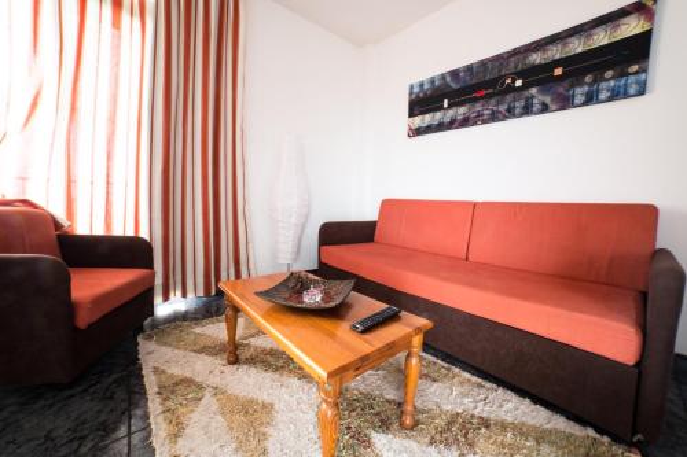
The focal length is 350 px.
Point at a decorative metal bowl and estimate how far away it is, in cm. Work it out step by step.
Position in the image: (308, 291)
Edge pixels: (256, 293), (352, 288)
Span in pixels = √((352 − 256)² + (293 − 288)²) = 96 px
Real span ≈ 37.1 cm
Distance from the camera = focal length × real span / span in pixels = 350 × 37.1 / 96 = 135.3 cm
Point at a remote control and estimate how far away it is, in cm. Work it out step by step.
Position in the image: (375, 319)
Edge pixels: (353, 330), (399, 309)
Span in pixels = √((399 − 353)² + (330 − 309)²) = 51 px
Real span ≈ 16.0 cm
Distance from the camera = focal length × real span / span in pixels = 350 × 16.0 / 51 = 109.8 cm
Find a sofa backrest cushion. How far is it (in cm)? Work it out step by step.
Position in the image: (568, 240)
Edge pixels: (471, 232), (654, 247)
Span in pixels = √((654 − 471)² + (247 − 232)²) = 184 px
Real span ≈ 87.3 cm
Distance from the camera = focal length × real span / span in pixels = 350 × 87.3 / 184 = 166.1 cm
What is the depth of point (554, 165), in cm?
194.3
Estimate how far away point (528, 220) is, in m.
1.813
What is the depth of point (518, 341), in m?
1.303
